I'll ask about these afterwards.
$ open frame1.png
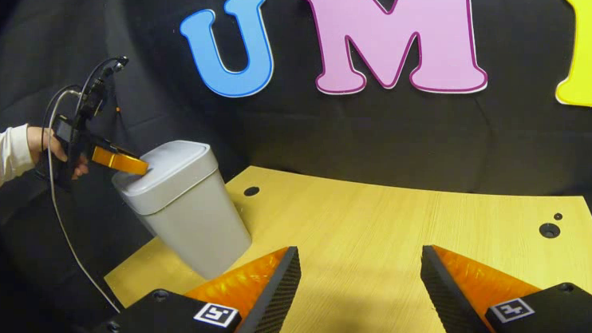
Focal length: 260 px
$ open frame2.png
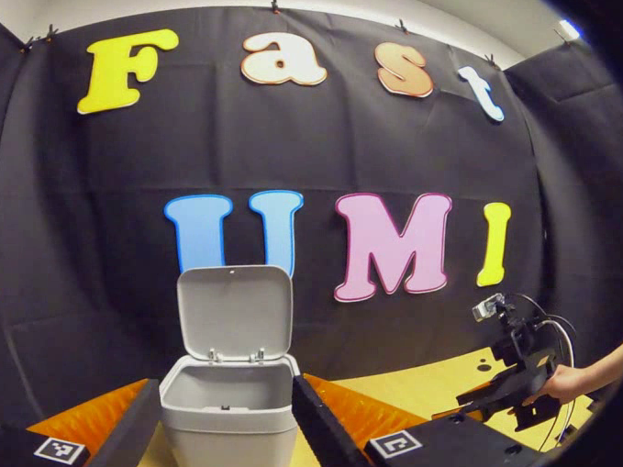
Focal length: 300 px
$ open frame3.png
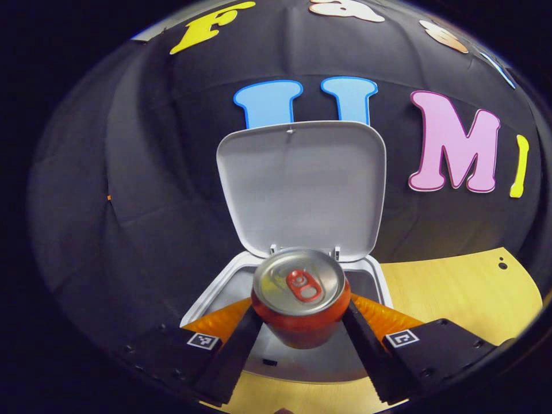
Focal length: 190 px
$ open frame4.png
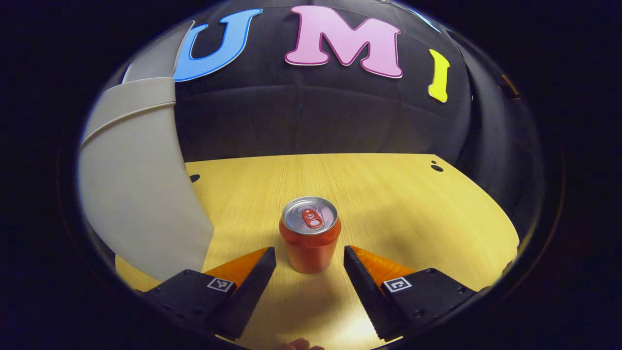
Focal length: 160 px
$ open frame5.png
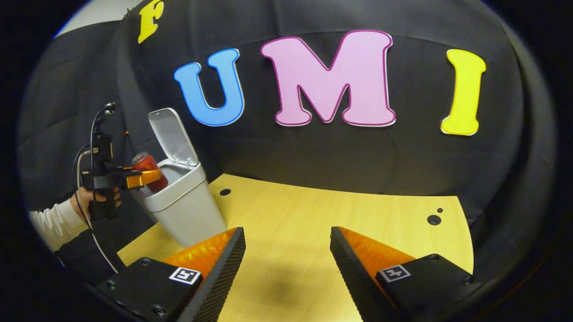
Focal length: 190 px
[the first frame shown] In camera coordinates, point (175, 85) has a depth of 86.4 cm.
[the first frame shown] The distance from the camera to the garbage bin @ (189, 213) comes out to 48.5 cm.
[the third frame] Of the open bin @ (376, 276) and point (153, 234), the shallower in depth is the open bin @ (376, 276).
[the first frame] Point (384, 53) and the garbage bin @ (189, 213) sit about 53.4 cm from each other.
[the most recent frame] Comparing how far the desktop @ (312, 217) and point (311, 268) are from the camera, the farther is the desktop @ (312, 217).
